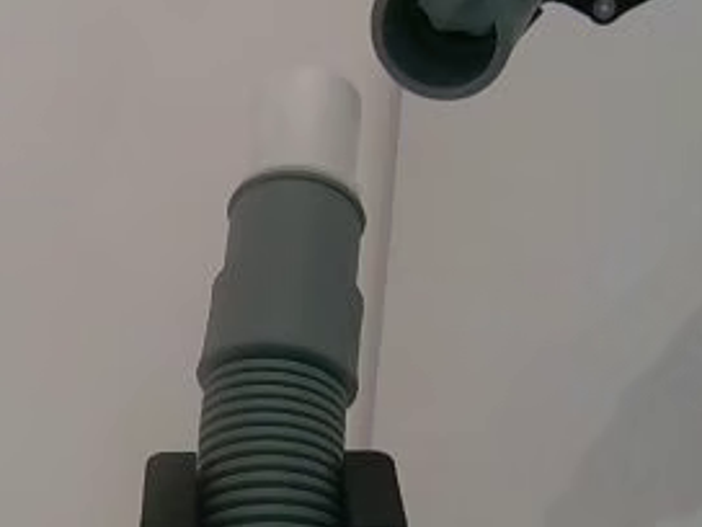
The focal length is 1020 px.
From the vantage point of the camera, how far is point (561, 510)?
1.057 feet

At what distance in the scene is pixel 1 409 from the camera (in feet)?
1.23

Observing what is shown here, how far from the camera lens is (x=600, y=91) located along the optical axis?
0.43m

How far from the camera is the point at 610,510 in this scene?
0.31 metres

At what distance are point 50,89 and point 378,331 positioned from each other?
17.4 centimetres

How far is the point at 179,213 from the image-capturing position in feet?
1.43

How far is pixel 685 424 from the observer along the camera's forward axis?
0.31 metres

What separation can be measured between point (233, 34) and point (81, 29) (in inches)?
2.72

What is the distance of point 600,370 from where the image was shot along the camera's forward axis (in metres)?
0.34

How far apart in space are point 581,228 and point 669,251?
0.04 meters

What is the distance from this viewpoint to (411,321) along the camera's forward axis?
0.43m

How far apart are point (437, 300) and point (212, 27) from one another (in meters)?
0.16

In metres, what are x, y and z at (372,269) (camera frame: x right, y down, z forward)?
(0.009, 0.004, 0.468)

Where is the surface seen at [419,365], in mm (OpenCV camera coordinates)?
(27, 41, 409)

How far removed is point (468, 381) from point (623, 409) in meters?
0.07

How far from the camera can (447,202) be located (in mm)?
459

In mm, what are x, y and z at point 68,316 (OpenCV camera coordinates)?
(-113, 21, 400)
